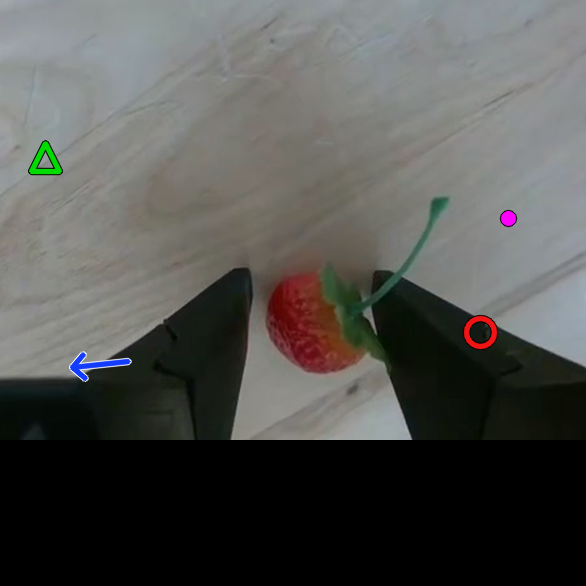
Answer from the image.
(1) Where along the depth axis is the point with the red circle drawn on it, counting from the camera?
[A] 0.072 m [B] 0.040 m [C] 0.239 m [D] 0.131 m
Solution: [A] 0.072 m
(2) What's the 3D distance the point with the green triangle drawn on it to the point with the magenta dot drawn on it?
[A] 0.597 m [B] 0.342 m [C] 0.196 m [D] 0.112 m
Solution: [D] 0.112 m
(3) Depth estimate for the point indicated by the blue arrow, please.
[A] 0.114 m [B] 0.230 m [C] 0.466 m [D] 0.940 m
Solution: [A] 0.114 m
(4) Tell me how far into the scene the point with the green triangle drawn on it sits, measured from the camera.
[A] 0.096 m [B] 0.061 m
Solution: [A] 0.096 m
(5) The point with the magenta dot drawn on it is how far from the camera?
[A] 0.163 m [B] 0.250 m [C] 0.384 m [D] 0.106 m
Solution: [D] 0.106 m
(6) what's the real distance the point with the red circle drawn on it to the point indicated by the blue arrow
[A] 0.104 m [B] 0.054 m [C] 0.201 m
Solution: [A] 0.104 m
